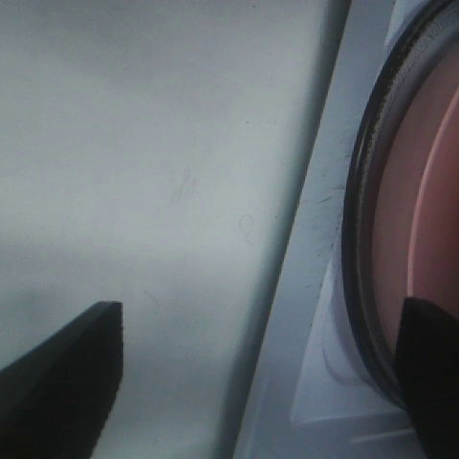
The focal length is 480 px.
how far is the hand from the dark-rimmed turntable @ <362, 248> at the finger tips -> 0.097 meters.
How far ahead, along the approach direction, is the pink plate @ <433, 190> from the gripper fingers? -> 0.128 meters.
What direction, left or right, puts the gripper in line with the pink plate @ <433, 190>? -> Right.
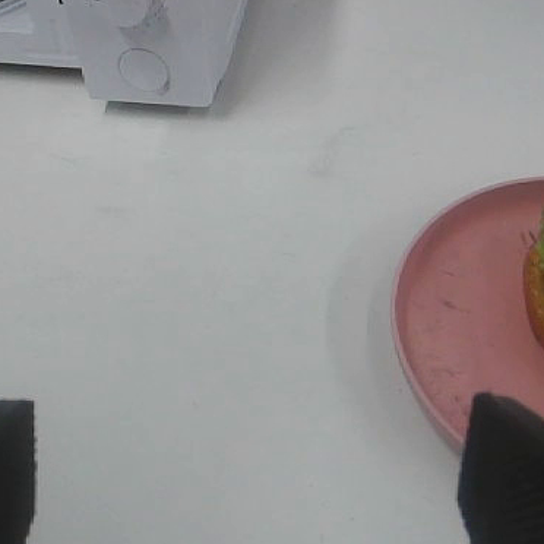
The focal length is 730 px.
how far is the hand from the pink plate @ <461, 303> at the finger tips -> 0.316 meters.
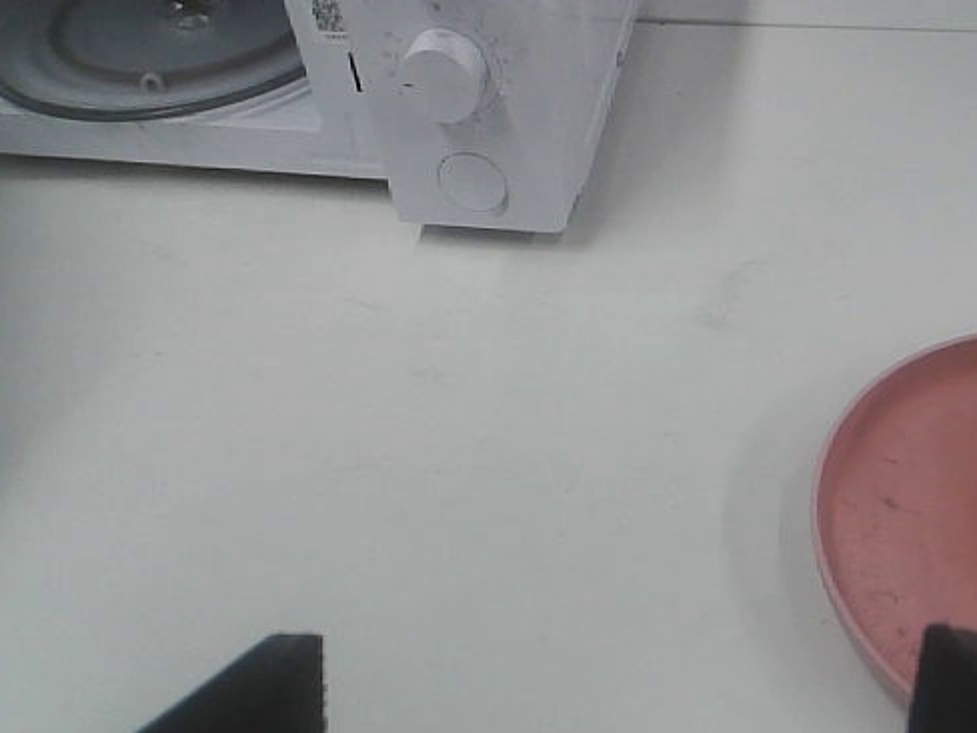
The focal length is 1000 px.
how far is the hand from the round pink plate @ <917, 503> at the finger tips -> 0.317 meters.
